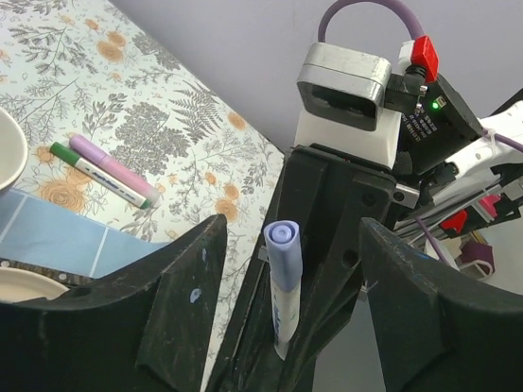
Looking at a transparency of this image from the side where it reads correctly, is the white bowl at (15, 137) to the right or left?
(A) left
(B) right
A
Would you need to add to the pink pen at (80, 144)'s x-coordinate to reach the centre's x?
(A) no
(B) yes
B
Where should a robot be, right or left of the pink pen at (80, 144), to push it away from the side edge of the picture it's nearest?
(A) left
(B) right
A
